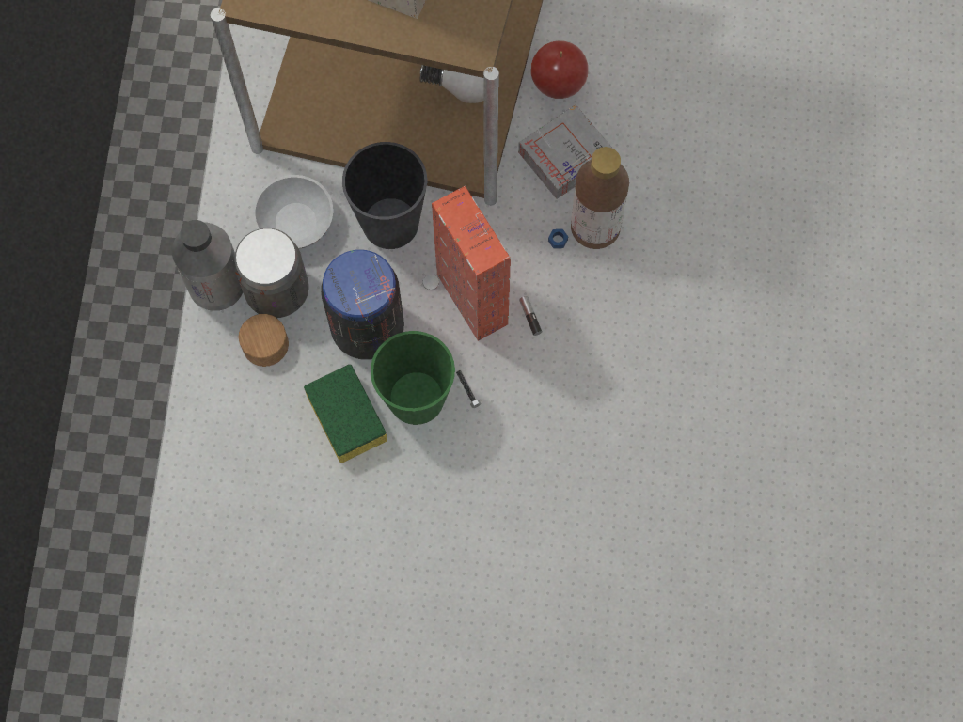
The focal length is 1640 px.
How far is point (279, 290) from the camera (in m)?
1.720
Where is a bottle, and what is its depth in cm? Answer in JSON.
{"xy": [207, 265], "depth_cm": 169.5}
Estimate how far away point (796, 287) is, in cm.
180.3
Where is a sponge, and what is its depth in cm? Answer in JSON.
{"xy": [345, 413], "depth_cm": 172.4}
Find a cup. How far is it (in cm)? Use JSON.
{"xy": [413, 375], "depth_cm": 176.8}
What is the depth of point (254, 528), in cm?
171.8
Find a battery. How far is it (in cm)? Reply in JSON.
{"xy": [530, 315], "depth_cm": 178.2}
